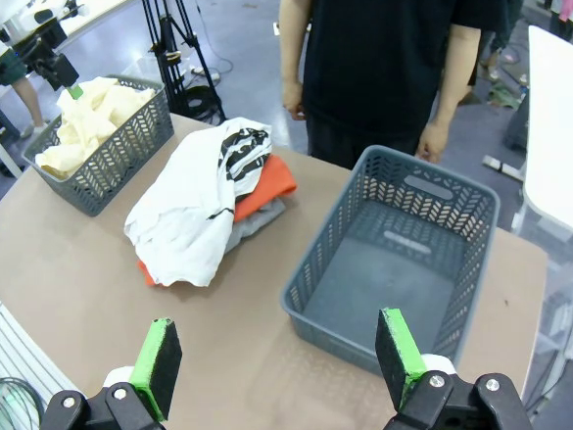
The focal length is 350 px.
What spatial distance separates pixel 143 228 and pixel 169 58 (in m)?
1.171

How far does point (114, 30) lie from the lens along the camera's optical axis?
3330 millimetres

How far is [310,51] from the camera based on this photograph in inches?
31.93

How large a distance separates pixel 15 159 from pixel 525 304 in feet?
10.111

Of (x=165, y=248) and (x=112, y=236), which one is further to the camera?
(x=112, y=236)

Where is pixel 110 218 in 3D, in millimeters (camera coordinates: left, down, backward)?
(352, 5, -656)

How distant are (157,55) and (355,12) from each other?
4.064 feet

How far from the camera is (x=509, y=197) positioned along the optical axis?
1.689m

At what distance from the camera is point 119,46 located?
9.972ft

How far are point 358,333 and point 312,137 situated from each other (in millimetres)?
657

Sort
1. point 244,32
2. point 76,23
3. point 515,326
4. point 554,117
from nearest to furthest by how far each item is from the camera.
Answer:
point 515,326 < point 554,117 < point 76,23 < point 244,32

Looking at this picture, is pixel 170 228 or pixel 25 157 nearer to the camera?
pixel 170 228

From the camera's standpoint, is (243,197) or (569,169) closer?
(243,197)

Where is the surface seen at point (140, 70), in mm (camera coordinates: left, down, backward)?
(1110, -1112, -2423)

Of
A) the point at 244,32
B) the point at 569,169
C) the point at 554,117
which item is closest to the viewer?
the point at 569,169

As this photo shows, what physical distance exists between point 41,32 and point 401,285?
2.332ft

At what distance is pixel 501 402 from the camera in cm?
7.5

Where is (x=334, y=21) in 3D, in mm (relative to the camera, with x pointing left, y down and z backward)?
(-101, -415, -684)

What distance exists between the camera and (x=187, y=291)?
0.557m

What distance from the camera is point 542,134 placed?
739 millimetres

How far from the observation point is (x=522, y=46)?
264.0cm

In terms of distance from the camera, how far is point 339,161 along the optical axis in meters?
1.031

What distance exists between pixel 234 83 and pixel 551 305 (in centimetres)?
235.0
